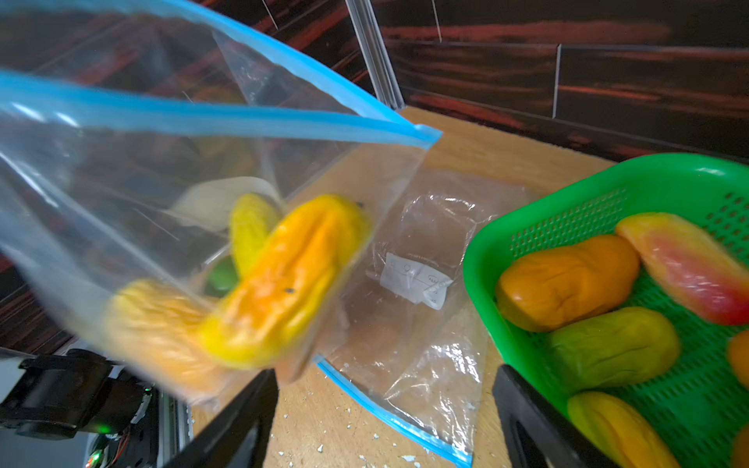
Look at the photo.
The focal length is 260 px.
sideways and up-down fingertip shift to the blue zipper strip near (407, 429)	1 inch right and 9 inches down
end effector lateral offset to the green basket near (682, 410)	10 inches right
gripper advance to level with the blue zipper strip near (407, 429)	4 inches
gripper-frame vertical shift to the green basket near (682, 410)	5 inches down
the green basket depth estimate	9 inches
